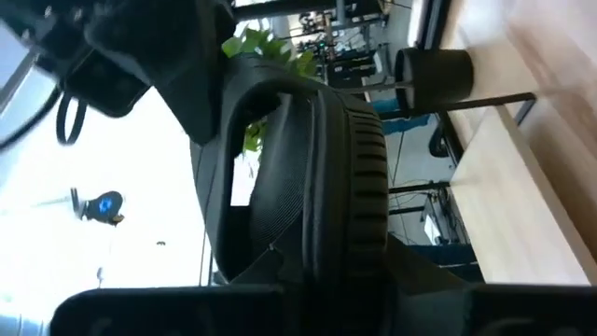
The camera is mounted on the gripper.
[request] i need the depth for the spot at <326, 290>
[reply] Roughly 6.9 cm
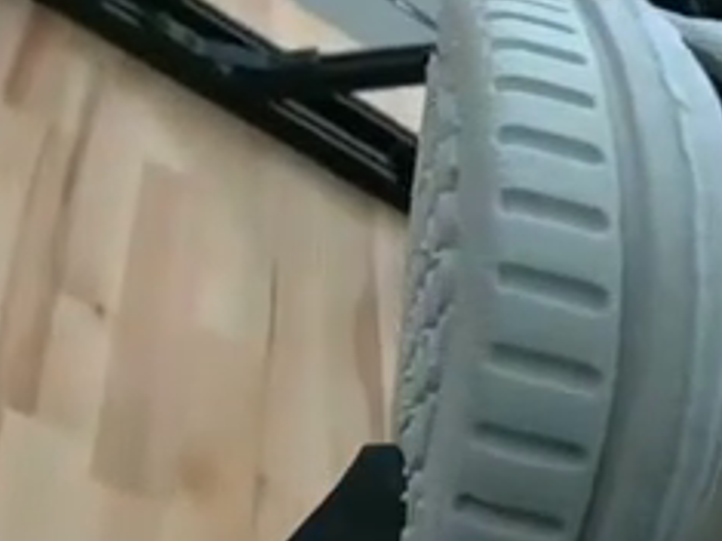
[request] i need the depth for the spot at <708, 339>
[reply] Roughly 6.9 cm
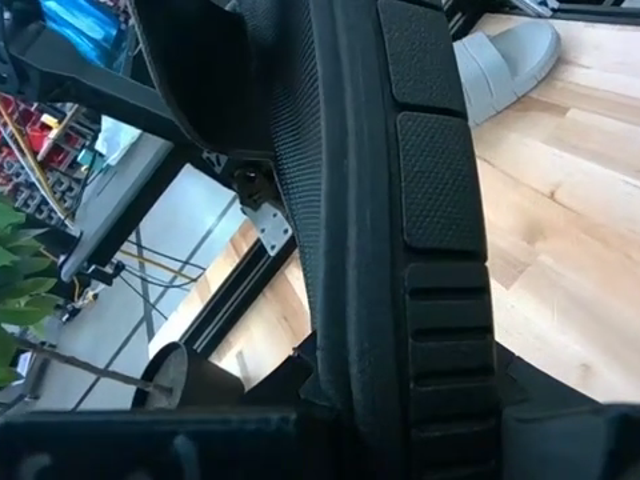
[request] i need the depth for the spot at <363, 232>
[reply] Roughly 6.8 cm
